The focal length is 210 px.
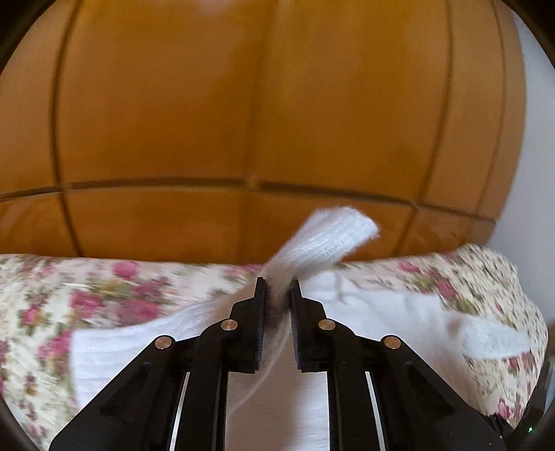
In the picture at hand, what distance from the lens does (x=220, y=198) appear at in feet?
1.114

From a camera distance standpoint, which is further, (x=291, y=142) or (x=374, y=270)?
(x=374, y=270)

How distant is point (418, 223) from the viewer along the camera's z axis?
18.75 inches

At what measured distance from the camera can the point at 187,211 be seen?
0.338 m

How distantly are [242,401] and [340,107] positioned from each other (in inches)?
16.30

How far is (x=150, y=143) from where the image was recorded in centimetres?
26.4

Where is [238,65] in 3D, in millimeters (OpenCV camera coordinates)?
(-55, -235, 231)

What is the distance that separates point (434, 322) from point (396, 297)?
0.313 ft

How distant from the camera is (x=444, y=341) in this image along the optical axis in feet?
0.809

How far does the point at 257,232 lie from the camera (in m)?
0.388

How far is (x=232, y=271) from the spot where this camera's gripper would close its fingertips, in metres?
0.236

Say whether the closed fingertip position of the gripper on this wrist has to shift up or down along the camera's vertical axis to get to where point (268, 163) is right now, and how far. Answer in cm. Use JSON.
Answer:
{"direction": "up", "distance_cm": 14.2}

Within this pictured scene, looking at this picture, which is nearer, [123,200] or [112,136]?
[112,136]

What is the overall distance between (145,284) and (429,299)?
510 millimetres

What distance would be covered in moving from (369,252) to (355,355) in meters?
0.469

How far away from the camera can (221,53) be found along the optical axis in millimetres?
215

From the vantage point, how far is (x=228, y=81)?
243 millimetres

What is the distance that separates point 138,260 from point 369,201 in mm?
482

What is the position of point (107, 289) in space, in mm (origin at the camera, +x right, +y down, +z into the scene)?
(-262, 88, 244)

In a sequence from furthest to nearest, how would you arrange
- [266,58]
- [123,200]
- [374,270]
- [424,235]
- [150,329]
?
[424,235]
[374,270]
[123,200]
[266,58]
[150,329]

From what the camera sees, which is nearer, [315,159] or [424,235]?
[315,159]

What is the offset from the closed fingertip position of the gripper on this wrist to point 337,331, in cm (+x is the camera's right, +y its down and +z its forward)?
(2.2, 0.1, -6.1)

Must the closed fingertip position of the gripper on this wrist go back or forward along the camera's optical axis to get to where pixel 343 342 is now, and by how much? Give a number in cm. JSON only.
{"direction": "back", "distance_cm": 6.7}

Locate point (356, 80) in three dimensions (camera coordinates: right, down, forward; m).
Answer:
(0.128, -0.247, 0.268)

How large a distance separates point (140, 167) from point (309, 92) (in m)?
0.287

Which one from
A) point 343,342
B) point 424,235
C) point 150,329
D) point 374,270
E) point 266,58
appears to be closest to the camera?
point 343,342

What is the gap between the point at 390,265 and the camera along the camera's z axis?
425mm
